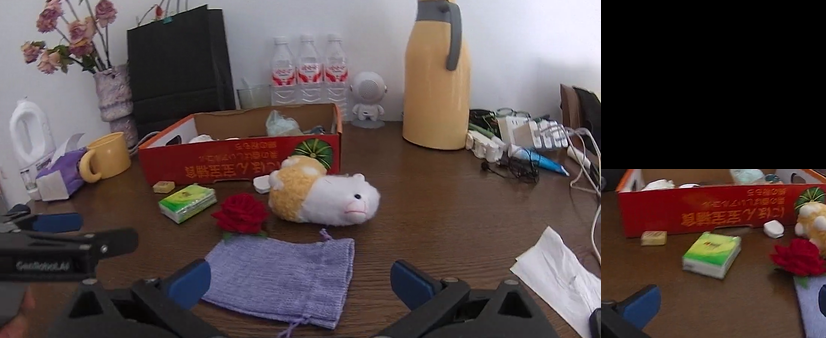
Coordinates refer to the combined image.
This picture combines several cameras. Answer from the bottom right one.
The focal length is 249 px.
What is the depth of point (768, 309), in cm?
23.6
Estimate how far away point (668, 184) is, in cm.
46.3
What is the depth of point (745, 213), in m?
0.368
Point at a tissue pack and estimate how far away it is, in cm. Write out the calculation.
Pixel: (712, 254)
Edges: (689, 248), (734, 259)
Apparent size = √((734 − 689)² + (259 − 248)²) = 46 px
Physical size ≈ 5.5 cm
Distance = focal length × physical size ÷ apparent size = 249 × 5.5 ÷ 46 = 29.8 cm
